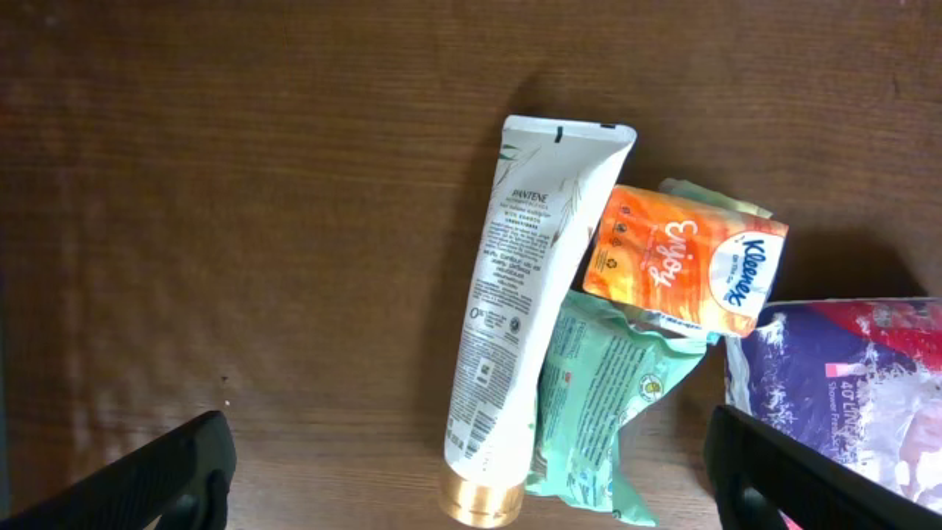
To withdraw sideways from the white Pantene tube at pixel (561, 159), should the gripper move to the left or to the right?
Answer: Left.
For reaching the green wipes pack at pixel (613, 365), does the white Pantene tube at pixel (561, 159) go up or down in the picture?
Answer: Down.
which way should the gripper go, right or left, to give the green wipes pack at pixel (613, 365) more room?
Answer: Left.
